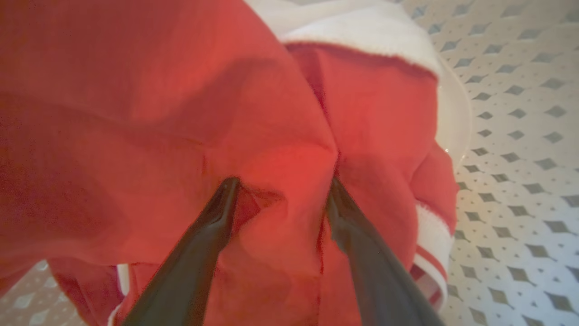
(1) Estimate how far from the lens the surface at (530, 69) is.
[A] 15 cm
[B] 10 cm
[C] 7 cm
[D] 23 cm
Solution: [A]
(2) How much distance separates the camera from the surface at (481, 111)?
[A] 30 cm
[B] 17 cm
Solution: [B]
(3) Tell me the distance from the camera to the surface at (502, 31).
[A] 2 cm
[B] 16 cm
[C] 4 cm
[D] 8 cm
Solution: [B]
